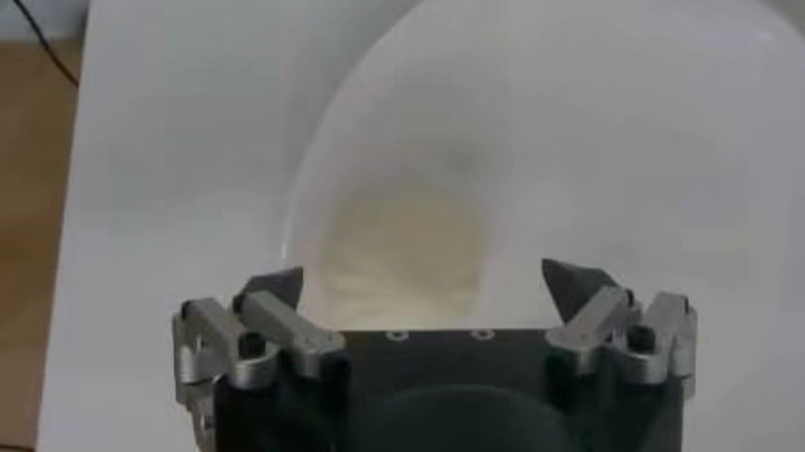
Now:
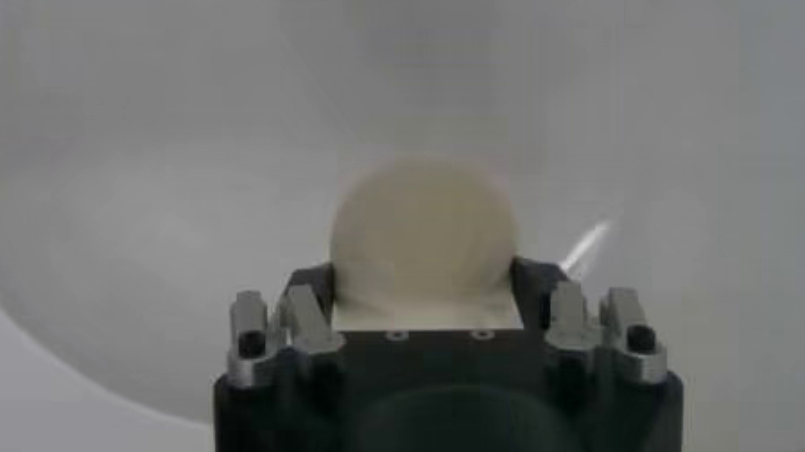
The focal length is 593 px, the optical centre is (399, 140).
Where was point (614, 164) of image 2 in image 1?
out of view
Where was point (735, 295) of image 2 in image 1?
out of view
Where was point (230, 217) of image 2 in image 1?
hidden
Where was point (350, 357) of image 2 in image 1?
on the gripper
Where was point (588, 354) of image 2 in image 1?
on the gripper
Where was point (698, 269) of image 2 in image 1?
out of view
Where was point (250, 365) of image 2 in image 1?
on the gripper
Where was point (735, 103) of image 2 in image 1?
out of view
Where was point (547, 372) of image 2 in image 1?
on the gripper
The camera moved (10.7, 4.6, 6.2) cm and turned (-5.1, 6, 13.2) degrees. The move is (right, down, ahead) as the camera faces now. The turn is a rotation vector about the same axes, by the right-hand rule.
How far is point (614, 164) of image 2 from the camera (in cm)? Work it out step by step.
Same point in image 1: out of view, so can't triangulate
Depth by eye ≈ 29.6 cm
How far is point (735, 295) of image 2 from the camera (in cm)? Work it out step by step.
Same point in image 1: out of view, so can't triangulate
Depth by eye ≈ 34.2 cm
